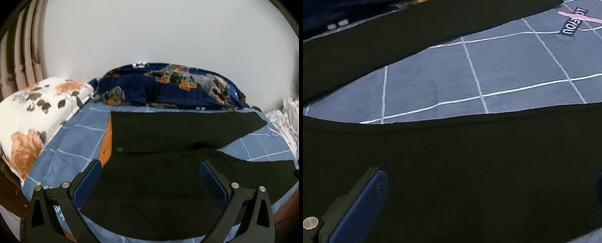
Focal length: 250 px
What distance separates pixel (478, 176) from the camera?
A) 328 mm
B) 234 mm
B
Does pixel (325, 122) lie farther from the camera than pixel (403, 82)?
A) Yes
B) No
B
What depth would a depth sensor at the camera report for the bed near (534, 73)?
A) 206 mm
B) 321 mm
B
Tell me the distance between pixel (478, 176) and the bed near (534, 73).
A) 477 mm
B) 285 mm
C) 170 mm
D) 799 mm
C
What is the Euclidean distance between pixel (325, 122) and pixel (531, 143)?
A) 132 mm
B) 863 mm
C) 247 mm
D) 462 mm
C
